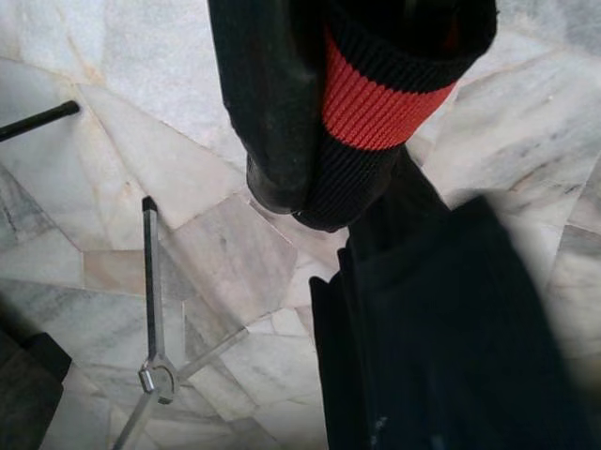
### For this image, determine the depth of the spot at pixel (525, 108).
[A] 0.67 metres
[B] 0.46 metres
[A]

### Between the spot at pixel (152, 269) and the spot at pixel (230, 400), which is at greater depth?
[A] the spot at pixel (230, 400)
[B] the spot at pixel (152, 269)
[A]

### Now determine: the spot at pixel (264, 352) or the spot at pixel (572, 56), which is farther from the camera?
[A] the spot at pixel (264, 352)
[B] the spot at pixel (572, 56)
[A]

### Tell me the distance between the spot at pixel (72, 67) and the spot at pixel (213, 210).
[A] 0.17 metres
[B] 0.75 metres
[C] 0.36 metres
[C]

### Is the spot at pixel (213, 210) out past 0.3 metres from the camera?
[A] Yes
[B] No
[A]

